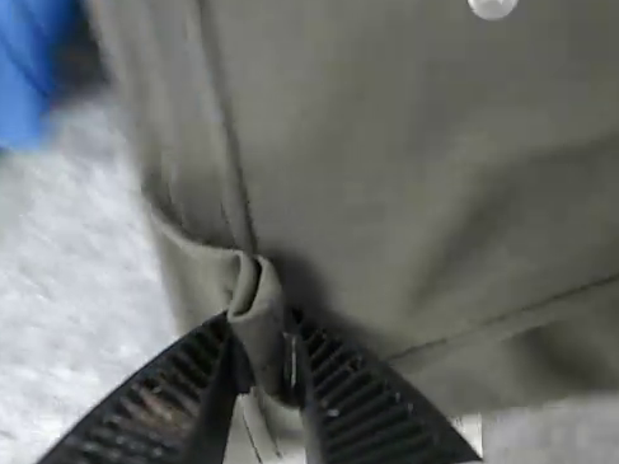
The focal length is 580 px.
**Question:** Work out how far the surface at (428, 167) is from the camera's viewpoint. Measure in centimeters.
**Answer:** The surface at (428, 167) sits about 13.0 centimeters away.

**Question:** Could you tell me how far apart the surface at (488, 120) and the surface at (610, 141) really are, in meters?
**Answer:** Best guess: 0.027 meters.

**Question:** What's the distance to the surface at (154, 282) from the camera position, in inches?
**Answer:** 6.7 inches.

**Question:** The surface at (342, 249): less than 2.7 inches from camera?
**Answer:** nope

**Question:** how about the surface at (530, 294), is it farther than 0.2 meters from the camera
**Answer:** nope

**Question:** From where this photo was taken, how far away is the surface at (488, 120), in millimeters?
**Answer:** That's 129 millimeters.

